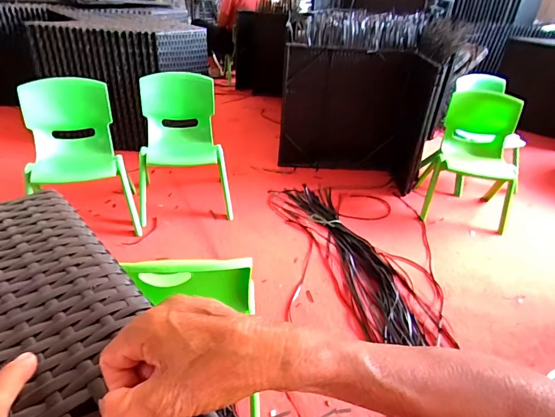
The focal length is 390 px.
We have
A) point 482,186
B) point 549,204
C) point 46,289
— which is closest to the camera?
point 46,289

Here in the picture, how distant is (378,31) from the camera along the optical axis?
5.783 feet

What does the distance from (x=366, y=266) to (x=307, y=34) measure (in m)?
1.038

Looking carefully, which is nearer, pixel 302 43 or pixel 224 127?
pixel 302 43

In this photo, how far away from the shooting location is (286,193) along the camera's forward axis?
71.44 inches

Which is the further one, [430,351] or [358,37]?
[358,37]

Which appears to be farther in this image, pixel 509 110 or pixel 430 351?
pixel 509 110

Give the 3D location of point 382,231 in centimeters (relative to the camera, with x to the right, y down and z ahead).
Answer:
(43.9, 9.8, 164.6)

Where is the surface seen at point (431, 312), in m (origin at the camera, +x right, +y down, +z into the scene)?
(0.482, 0.325, 1.229)

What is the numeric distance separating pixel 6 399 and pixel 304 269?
120.3 centimetres

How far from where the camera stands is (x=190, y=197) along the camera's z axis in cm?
176.3

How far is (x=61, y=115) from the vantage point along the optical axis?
4.668 ft

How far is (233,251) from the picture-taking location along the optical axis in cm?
143.0

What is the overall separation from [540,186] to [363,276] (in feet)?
5.748

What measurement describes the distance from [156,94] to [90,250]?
1.361 meters

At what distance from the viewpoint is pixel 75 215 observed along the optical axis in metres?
0.421

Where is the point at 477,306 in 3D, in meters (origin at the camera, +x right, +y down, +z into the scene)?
(0.644, 0.316, 1.264)

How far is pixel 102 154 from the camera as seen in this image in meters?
1.455

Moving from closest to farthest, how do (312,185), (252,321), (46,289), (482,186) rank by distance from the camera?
1. (252,321)
2. (46,289)
3. (482,186)
4. (312,185)

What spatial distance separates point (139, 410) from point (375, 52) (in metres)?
1.828

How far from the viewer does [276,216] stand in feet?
5.380

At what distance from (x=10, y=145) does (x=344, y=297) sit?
189.5 centimetres

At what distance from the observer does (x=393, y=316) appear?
1188 millimetres
